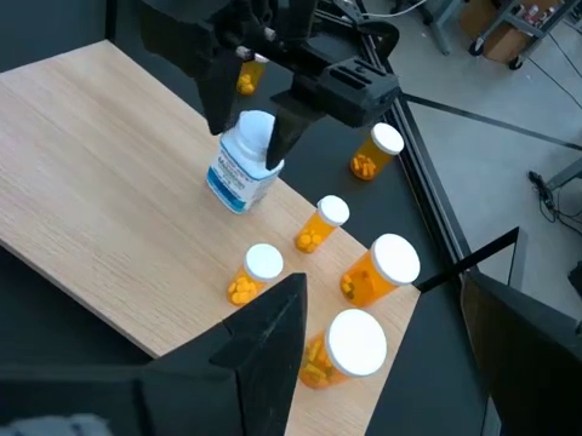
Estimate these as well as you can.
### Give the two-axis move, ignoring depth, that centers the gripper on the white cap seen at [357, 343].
0.004m left; 0.114m down.

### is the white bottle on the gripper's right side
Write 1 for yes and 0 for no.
0

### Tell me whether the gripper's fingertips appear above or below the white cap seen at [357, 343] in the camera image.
Above.

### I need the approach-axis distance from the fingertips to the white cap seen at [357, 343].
Approximately 0.121m.

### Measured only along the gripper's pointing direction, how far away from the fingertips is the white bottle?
Approximately 0.203m.

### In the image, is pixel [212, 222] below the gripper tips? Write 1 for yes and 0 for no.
0.

